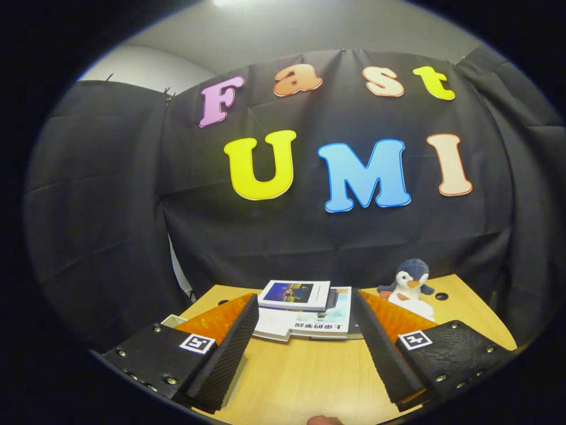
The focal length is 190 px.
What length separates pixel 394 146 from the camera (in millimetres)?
638

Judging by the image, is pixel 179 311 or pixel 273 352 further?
pixel 179 311

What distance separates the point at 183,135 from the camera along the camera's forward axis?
90.2cm

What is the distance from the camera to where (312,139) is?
738 millimetres

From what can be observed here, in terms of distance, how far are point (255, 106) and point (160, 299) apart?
48.56 inches

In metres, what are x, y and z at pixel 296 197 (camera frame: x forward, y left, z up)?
(0.780, -0.055, 0.070)

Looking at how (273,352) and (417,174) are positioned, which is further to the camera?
(417,174)

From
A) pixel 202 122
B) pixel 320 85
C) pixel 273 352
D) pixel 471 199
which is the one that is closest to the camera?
pixel 273 352

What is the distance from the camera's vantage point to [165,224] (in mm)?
962

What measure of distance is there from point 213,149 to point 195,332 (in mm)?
932

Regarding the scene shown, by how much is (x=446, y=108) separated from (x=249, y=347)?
4.301 feet

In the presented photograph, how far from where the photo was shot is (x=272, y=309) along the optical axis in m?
0.53

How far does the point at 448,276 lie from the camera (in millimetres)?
542

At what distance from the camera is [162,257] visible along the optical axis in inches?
35.35

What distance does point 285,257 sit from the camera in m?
0.82

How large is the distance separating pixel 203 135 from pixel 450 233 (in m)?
1.27

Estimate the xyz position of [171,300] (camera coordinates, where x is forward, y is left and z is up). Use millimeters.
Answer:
(866, 664, -561)
